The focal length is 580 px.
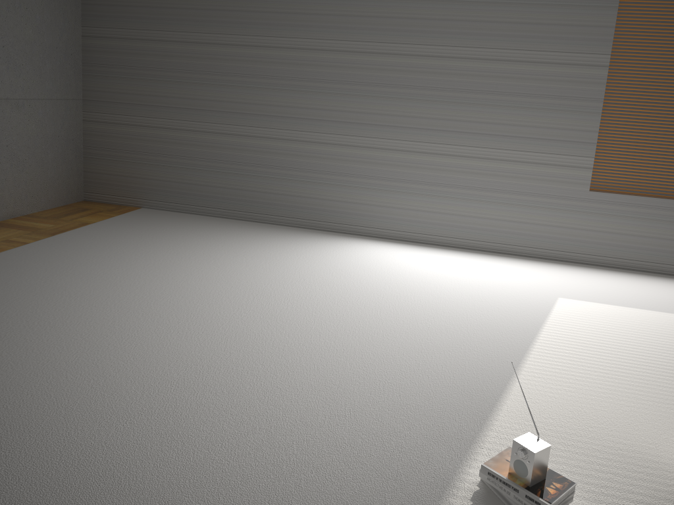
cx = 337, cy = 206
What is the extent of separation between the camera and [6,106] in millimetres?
5179

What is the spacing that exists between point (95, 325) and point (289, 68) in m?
3.19

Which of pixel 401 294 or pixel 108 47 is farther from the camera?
pixel 108 47

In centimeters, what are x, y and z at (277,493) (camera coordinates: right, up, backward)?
(-20, -99, -200)

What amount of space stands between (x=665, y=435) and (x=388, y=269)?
2.39m

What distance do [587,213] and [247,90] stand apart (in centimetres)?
336

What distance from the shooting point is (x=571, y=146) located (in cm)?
509

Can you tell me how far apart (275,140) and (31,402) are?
12.0 feet

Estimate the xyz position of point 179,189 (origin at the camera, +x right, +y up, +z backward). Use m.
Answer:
(-1.64, 0.17, -6.06)

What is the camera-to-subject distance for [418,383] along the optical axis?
2.84 metres

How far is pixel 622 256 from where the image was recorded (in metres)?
5.14

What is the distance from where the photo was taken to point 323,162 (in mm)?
5638

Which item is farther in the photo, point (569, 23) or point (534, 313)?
point (569, 23)

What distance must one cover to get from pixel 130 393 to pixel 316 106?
3.56m

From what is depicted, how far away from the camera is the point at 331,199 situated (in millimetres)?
5687

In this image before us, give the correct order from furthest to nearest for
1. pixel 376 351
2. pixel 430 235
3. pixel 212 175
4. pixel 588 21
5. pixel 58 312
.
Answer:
pixel 212 175, pixel 430 235, pixel 588 21, pixel 58 312, pixel 376 351

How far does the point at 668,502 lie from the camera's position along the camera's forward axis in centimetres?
210

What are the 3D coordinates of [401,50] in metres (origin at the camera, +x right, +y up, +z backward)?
(0.59, 1.41, -5.28)

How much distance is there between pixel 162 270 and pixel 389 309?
168 cm

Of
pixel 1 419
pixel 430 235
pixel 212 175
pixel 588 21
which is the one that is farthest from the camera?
pixel 212 175

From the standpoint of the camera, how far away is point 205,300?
3.71m

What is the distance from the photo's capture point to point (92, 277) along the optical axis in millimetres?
3983

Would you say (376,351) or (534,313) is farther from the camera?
(534,313)
